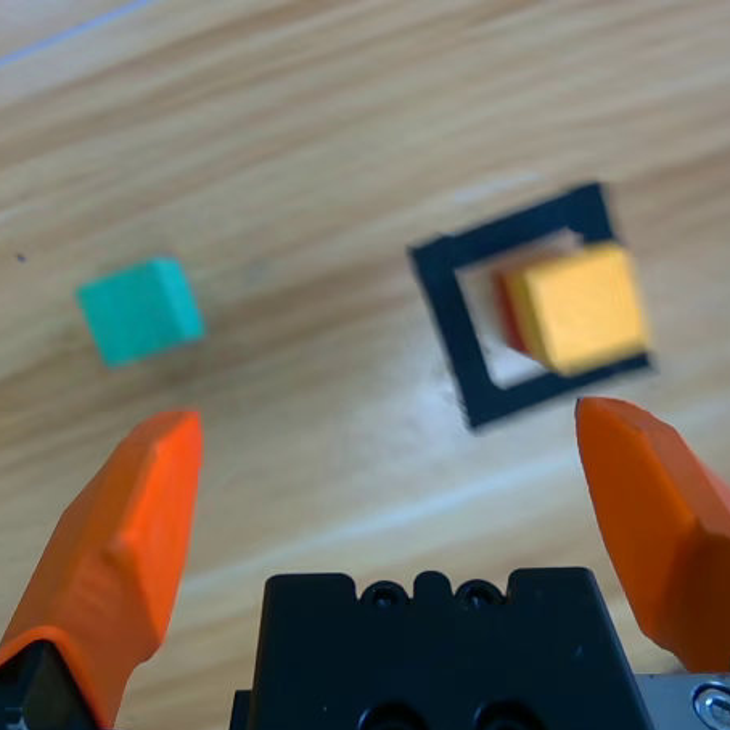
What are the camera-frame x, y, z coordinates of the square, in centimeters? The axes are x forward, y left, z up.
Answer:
(32.5, -5.1, 4.3)
